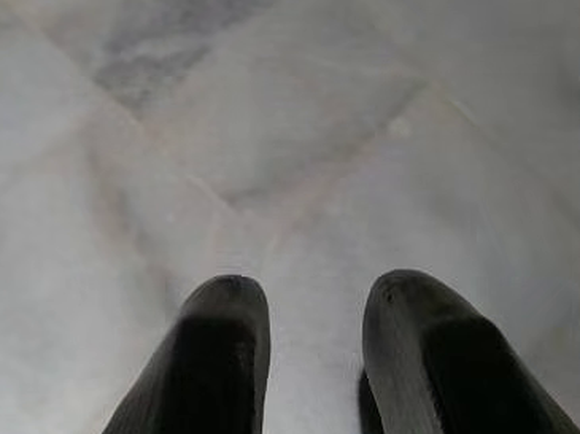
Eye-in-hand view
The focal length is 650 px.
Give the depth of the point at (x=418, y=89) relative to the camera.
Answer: 0.680 m.
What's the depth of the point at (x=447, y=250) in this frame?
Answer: 0.649 m.
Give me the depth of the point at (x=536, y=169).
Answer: 0.650 m.
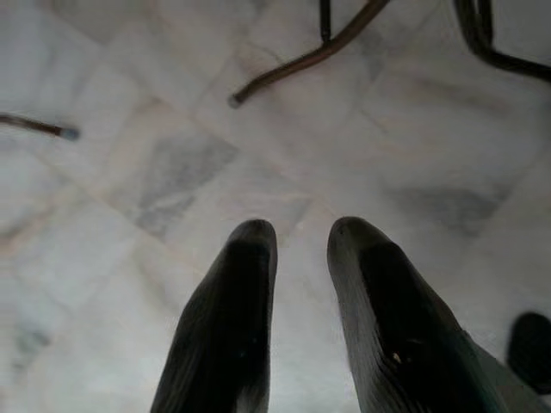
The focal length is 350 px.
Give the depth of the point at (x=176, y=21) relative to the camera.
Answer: 0.799 m.
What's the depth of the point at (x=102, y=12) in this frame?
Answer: 0.823 m.
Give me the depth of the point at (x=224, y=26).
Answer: 0.784 m.
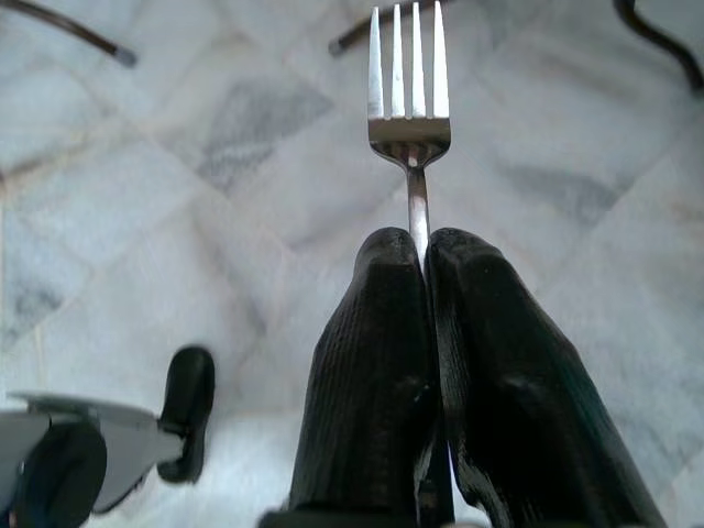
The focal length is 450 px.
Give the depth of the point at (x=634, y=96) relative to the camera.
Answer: 0.827 m.
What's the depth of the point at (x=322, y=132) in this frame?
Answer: 0.745 m.
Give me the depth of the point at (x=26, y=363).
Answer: 0.676 m.
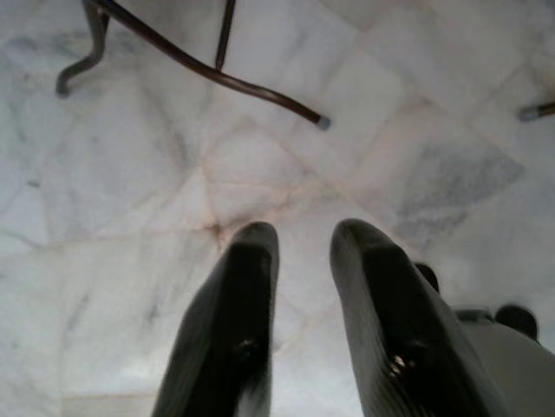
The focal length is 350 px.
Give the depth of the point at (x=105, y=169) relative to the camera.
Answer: 0.799 m.
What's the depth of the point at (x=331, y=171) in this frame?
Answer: 0.688 m.
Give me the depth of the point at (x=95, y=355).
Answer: 0.714 m.
